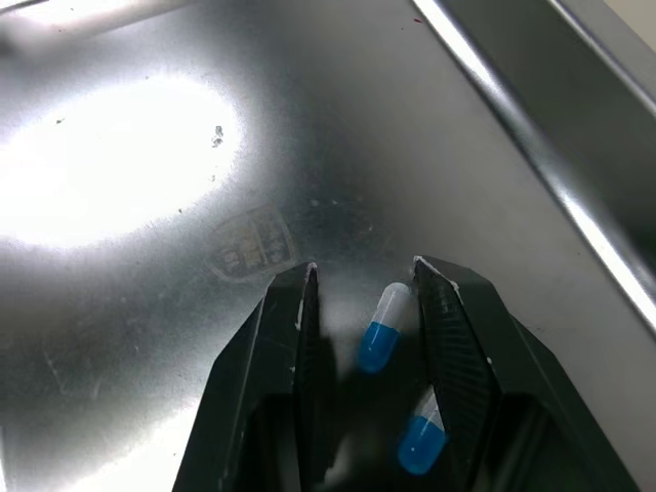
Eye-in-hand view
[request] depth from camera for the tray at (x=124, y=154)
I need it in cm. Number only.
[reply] 11.9
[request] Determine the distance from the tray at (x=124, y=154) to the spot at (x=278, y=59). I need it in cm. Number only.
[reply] 5.7
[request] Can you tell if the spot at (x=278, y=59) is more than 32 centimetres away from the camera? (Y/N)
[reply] N
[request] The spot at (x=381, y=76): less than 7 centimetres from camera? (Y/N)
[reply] N
